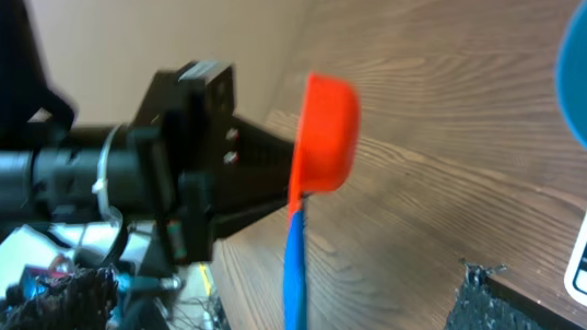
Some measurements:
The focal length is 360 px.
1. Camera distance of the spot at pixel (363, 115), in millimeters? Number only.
536
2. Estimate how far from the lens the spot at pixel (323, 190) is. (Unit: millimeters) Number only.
180
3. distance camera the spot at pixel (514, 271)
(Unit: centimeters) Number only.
28.7
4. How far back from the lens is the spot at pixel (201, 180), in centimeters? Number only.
16.8
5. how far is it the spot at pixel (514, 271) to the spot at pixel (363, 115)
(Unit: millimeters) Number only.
305
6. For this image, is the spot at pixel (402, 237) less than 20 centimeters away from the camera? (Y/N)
N.
